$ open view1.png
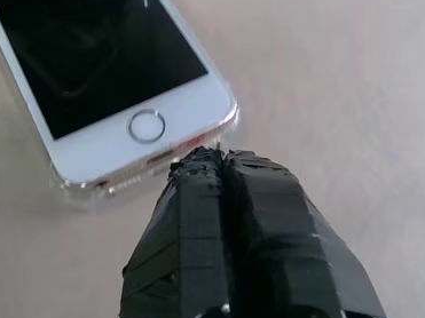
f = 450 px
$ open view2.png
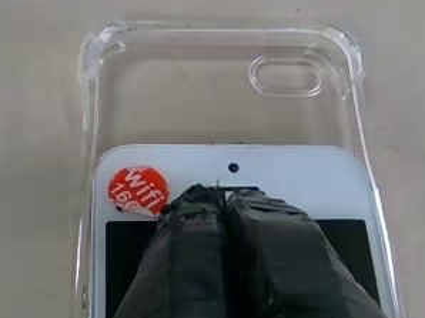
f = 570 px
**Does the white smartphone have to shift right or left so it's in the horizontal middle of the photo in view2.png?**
left

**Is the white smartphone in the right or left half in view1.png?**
left

